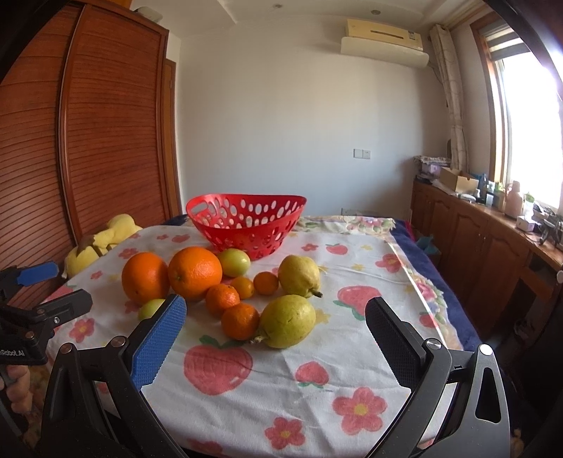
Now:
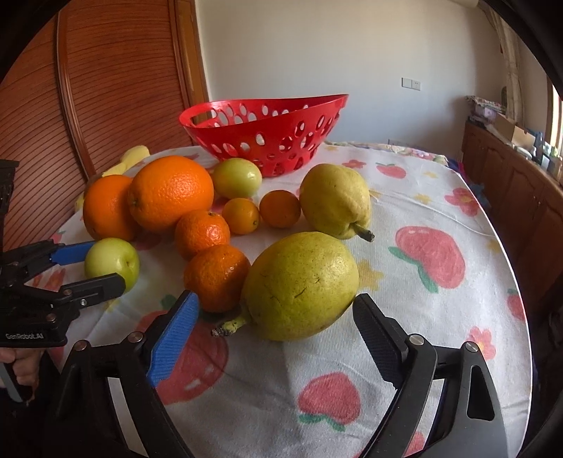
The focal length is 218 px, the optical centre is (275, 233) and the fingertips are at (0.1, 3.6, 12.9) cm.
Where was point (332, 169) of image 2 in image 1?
[297, 259]
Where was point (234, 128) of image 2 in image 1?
[234, 230]
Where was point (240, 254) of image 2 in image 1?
[254, 307]
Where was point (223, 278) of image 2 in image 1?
[249, 318]
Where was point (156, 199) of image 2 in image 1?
[195, 277]
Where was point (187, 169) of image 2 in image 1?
[210, 258]
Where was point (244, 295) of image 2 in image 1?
[261, 325]
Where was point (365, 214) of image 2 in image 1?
[316, 283]
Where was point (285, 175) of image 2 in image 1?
[263, 258]
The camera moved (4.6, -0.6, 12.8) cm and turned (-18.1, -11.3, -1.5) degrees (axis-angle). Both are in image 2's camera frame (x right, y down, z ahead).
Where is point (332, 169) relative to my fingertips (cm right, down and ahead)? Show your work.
In image 1: (297, 259)
Lens distortion: too large to triangulate
Depth by eye ≈ 16.5 cm
Right of the camera ≈ 4.6 cm
Down from the camera ≈ -5.1 cm
Offset = (right, down, depth) - fingertips = (4.6, -5.1, 16.5) - (0.1, 3.6, 12.9) = (4.5, -8.7, 3.6) cm
Would closing now pinch that exact spot? no
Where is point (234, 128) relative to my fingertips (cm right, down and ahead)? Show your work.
In image 1: (234, 230)
Lens distortion: too large to triangulate
Depth by eye ≈ 19.5 cm
Right of the camera ≈ -4.1 cm
Down from the camera ≈ -10.4 cm
Offset = (right, down, depth) - fingertips = (-4.1, -10.4, 19.5) - (0.1, 3.6, 12.9) = (-4.2, -14.0, 6.6) cm
Would closing now pinch that exact spot? no
